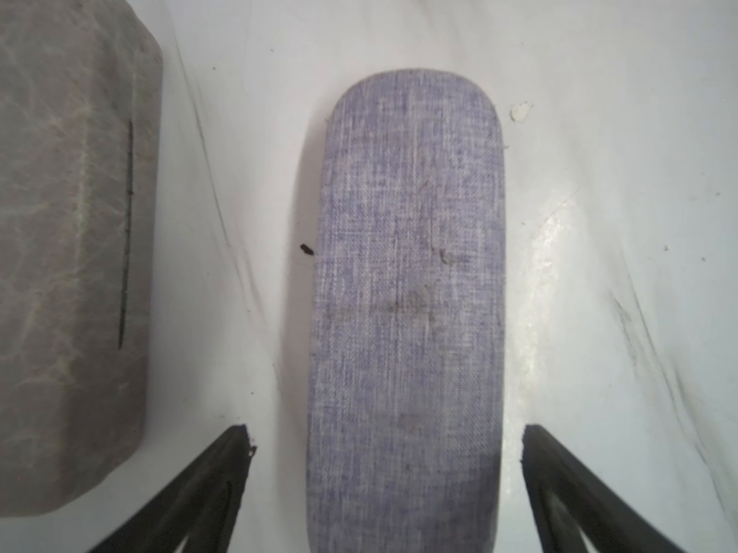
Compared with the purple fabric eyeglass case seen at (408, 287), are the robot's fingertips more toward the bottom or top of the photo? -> bottom
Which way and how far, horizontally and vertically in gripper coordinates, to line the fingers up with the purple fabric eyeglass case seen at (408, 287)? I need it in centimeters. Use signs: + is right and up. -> (0.6, 4.4)
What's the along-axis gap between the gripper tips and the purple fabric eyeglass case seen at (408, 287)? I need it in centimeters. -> 1.4
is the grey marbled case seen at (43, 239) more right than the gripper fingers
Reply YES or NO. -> NO
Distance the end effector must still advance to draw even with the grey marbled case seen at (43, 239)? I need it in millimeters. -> 24
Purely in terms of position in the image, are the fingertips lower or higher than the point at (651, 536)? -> higher
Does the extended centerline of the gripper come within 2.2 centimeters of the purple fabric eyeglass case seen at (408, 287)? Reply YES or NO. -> NO
